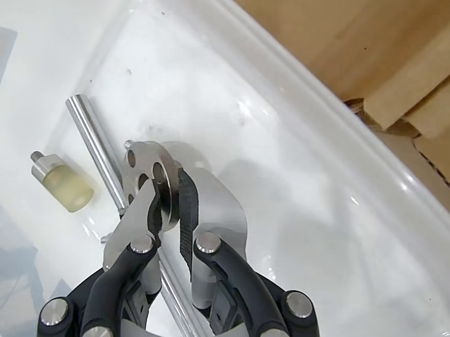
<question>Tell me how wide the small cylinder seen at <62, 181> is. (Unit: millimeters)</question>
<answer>24 mm.</answer>
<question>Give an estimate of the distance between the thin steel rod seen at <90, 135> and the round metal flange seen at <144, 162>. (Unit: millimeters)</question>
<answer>76 mm.</answer>
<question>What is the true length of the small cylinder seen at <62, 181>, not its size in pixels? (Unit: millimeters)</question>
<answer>63 mm.</answer>
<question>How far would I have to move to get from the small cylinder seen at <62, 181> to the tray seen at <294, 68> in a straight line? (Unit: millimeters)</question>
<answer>178 mm.</answer>
